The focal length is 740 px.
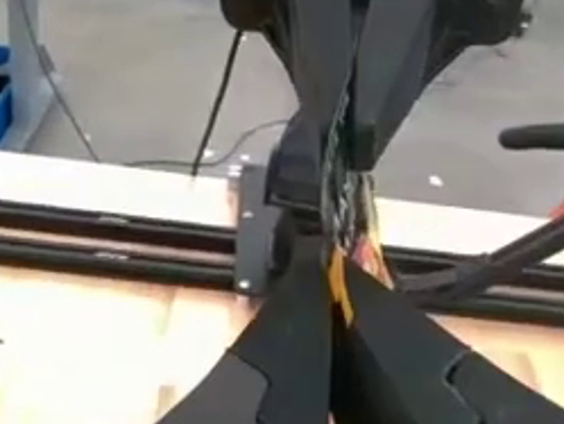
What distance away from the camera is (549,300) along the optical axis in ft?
2.37

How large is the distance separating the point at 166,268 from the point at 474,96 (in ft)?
9.22

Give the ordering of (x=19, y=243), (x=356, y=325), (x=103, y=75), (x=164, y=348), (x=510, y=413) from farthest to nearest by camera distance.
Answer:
(x=103, y=75), (x=19, y=243), (x=164, y=348), (x=356, y=325), (x=510, y=413)

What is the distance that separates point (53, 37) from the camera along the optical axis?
10.231ft

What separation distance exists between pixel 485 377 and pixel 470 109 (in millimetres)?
3197

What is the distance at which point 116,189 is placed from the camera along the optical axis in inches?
30.51

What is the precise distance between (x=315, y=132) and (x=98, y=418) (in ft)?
1.56

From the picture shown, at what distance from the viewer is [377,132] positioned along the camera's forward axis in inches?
4.94

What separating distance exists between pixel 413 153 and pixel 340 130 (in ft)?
8.82

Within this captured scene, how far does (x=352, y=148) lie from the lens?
0.399ft

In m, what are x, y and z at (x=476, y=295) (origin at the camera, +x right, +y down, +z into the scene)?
(0.184, 0.079, 0.705)

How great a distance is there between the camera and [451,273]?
689 millimetres

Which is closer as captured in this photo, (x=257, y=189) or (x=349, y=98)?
(x=349, y=98)

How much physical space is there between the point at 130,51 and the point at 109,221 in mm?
2533

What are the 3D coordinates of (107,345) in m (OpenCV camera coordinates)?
(-0.144, 0.109, 0.607)

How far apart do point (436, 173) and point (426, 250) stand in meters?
1.95

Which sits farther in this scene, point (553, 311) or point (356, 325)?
point (553, 311)

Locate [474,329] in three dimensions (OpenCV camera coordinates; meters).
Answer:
(0.179, 0.109, 0.695)

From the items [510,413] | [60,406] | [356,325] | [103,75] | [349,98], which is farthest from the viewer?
[103,75]

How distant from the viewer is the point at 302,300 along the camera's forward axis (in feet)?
0.30

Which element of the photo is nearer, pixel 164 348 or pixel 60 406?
pixel 60 406

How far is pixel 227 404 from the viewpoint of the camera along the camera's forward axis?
6.6 cm

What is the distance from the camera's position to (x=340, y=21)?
0.428 ft
